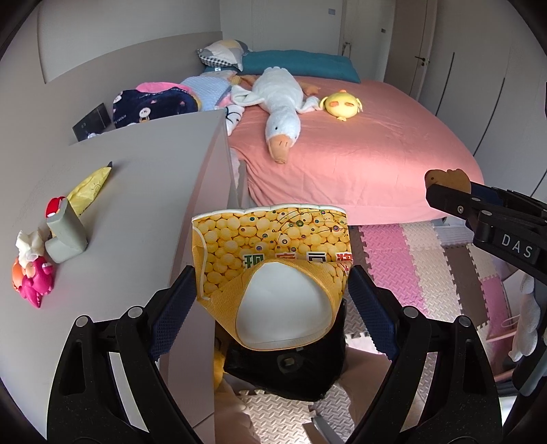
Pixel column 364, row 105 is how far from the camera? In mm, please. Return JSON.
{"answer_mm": 1149}
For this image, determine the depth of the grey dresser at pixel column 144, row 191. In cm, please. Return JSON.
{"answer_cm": 22.3}
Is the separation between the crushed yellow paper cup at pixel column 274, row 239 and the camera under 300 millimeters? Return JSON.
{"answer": true}
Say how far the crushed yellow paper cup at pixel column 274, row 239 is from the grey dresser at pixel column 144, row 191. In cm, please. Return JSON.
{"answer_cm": 19.3}
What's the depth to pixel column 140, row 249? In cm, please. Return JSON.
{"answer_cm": 17.3}
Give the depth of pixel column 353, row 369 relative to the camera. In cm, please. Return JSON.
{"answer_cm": 43.4}
